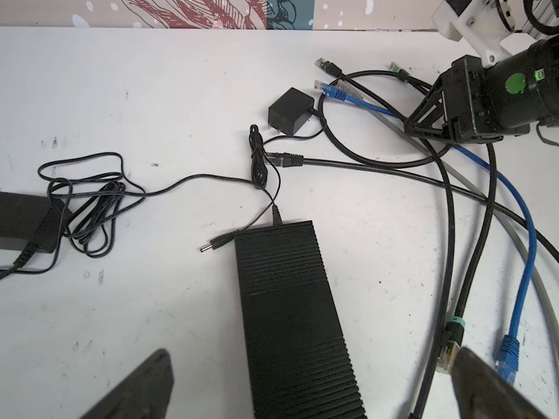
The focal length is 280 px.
Estimate the real-world distance between the switch at pixel 283,292 and pixel 479,219. Report lengths in centimetres. Roughly is fine. Answer in JSON. Answer: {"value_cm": 23}
What is the depth value of the switch at pixel 283,292 in centimetres? Roughly is fine. Answer in JSON. Answer: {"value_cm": 21}
Report the depth value at pixel 259,370. Report lengths in centimetres. Roughly is fine. Answer in JSON. Answer: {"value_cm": 18}
